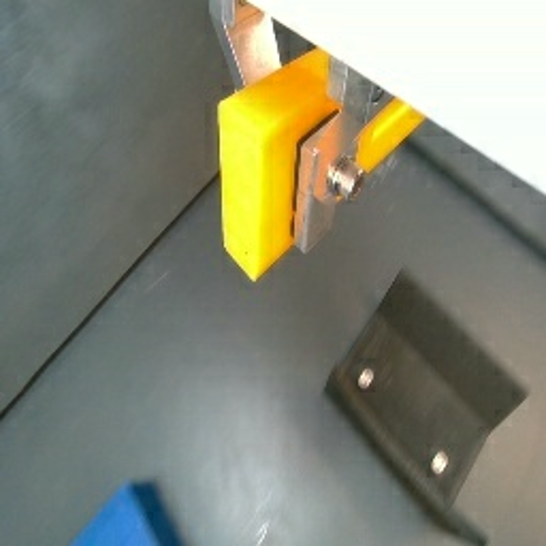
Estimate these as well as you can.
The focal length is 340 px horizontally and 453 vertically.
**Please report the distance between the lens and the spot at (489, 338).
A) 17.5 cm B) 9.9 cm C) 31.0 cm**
C

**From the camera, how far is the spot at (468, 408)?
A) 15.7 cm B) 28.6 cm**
B

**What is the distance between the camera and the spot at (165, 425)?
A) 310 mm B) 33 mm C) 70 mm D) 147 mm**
A

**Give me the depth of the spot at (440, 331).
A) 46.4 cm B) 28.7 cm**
B

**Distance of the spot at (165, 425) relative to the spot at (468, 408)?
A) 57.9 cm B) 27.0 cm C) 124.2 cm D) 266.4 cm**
B

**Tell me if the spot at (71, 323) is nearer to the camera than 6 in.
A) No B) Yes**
A

